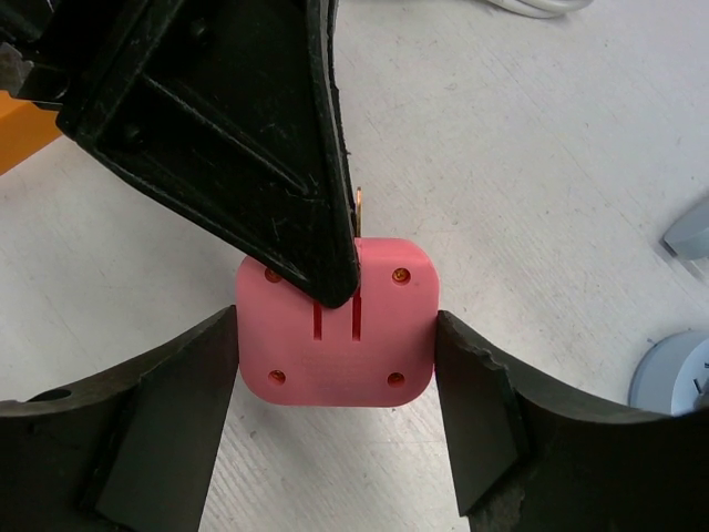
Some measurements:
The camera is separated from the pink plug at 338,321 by 14 centimetres.
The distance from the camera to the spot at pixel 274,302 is 14 centimetres.
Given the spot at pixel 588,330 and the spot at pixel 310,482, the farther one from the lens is the spot at pixel 588,330.
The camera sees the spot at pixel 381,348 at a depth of 14 centimetres.
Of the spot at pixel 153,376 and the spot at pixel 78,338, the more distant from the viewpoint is the spot at pixel 78,338.
